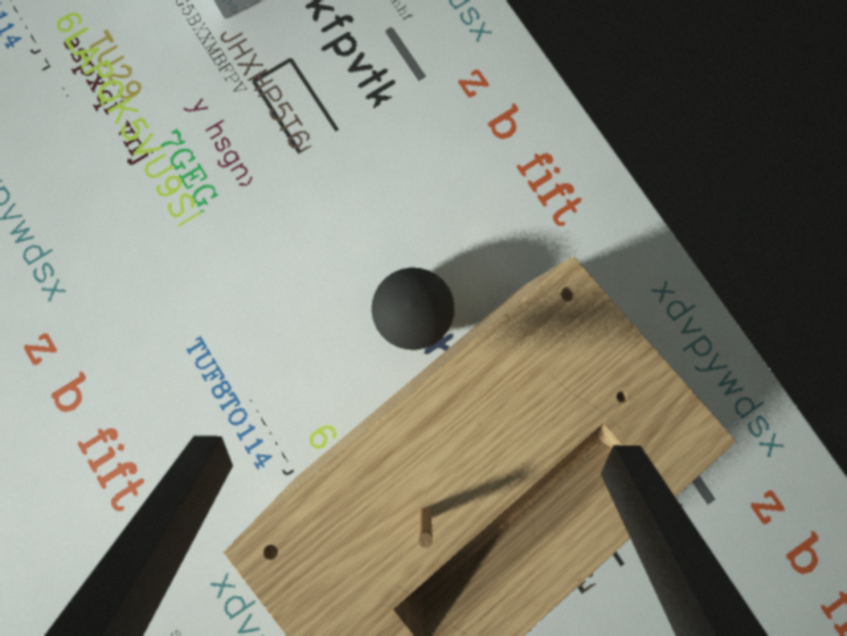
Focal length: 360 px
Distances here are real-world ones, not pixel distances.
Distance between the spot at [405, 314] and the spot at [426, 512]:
8.0 cm
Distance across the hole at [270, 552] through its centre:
0.5 cm
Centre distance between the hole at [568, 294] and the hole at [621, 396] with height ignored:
4.2 cm
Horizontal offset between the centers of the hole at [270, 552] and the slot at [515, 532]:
8.7 cm
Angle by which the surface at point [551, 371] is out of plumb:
90°
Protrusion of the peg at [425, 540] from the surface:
1.8 cm
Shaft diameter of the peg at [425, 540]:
0.4 cm
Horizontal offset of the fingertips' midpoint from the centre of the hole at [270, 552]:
6.9 cm
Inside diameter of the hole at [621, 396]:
0.4 cm
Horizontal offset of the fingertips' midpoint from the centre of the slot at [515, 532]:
5.2 cm
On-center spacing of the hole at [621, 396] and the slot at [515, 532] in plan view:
6.2 cm
